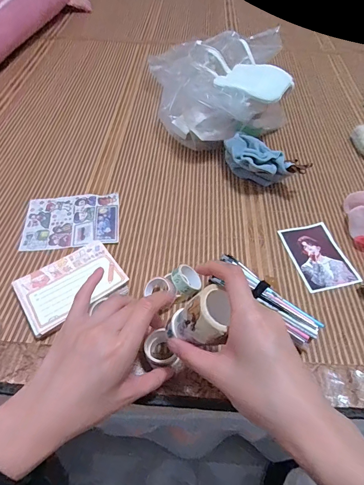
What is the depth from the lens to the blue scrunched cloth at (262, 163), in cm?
51.4
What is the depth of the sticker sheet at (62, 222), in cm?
47.2
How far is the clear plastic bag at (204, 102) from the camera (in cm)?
62.2
